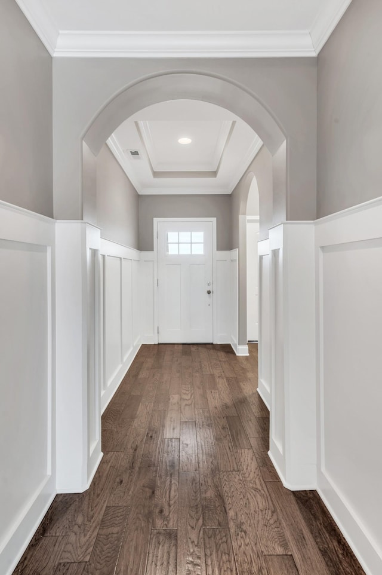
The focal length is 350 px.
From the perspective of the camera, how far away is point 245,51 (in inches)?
73.7

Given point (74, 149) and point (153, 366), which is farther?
point (153, 366)

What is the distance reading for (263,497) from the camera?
1.79 m

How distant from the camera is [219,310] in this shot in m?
5.43

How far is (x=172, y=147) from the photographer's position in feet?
12.8

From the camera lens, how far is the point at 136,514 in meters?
1.67

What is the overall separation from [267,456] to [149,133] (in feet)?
9.75

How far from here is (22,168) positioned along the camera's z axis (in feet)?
5.01

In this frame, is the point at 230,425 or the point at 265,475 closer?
the point at 265,475

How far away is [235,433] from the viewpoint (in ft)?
8.11

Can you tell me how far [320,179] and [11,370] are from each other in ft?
5.57

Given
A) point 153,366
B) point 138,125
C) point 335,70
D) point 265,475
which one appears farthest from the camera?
point 153,366

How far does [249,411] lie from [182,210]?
3.44m

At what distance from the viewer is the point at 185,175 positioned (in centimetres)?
486

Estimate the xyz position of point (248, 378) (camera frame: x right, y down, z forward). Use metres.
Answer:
(0.60, 0.96, 3.72)

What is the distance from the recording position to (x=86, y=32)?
5.93ft

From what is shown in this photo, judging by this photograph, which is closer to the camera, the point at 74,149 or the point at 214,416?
the point at 74,149

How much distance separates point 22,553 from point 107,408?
1506 mm

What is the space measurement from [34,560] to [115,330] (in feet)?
7.10

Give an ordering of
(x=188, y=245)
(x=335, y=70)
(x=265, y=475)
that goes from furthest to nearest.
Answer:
(x=188, y=245)
(x=265, y=475)
(x=335, y=70)

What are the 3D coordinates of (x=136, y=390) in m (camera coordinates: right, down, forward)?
(-0.52, 0.98, 3.40)

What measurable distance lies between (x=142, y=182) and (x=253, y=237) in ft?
6.41

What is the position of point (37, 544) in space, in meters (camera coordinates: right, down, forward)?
(-0.65, 1.08, 1.49)
